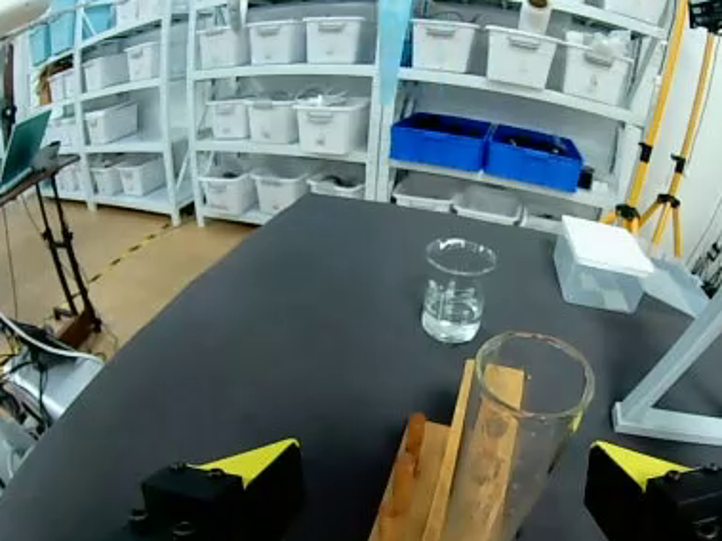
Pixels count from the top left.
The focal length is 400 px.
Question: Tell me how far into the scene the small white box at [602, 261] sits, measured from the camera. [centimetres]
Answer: Its depth is about 39.6 cm.

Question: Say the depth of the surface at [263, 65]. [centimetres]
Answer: 183.2 cm from the camera.

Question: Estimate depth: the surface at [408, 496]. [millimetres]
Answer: That's 220 mm.

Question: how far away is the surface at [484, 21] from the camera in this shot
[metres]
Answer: Close to 1.729 m.

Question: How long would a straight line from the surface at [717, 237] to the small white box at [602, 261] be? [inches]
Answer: Close to 89.7 in.

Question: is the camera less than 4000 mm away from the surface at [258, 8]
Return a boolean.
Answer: True

